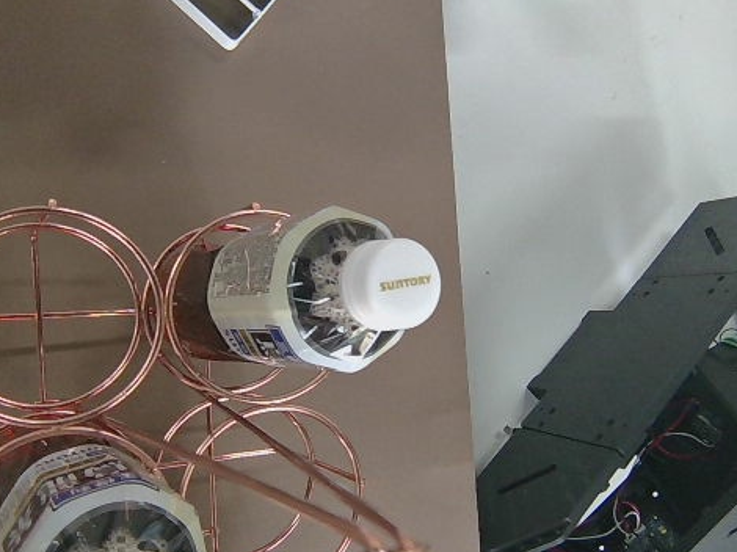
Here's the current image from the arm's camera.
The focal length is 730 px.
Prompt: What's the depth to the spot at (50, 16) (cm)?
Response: 42.3 centimetres

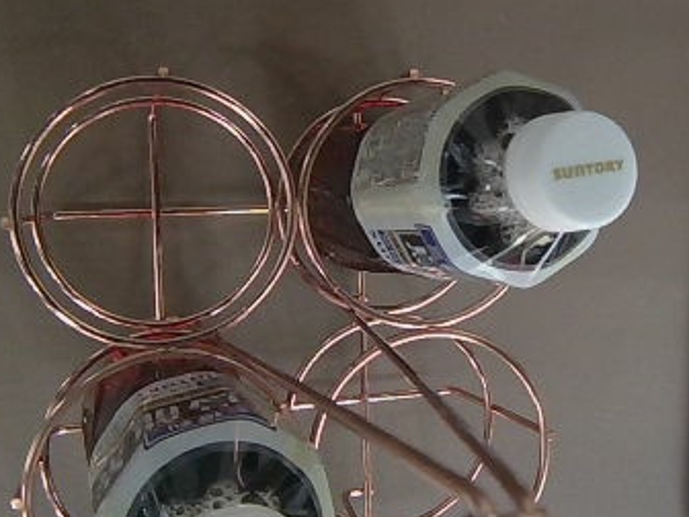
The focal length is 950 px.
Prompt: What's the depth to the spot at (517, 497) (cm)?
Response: 18.0 centimetres

